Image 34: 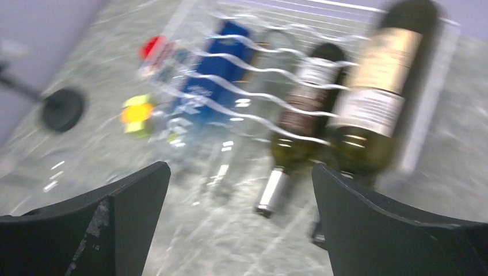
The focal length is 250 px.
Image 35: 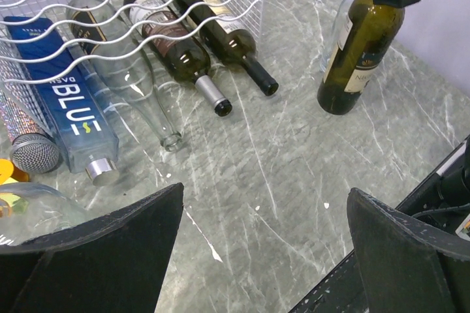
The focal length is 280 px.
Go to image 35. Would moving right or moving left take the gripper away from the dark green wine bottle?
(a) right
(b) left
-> b
